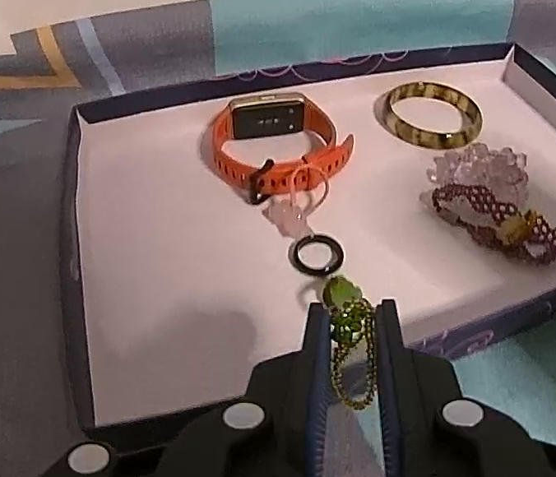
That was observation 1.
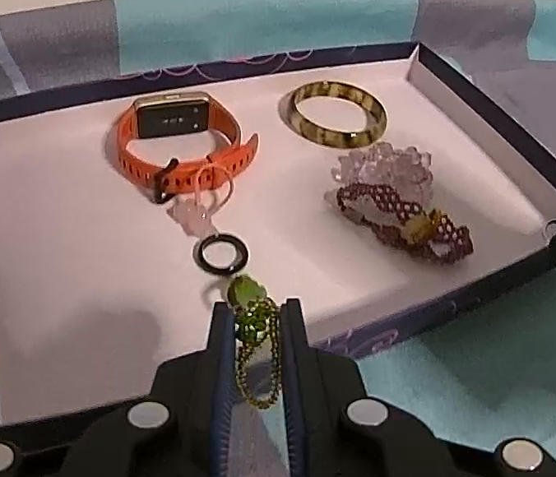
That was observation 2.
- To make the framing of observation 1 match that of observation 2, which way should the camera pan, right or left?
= right
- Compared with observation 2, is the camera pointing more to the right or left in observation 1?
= left
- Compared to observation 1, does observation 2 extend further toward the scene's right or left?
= right
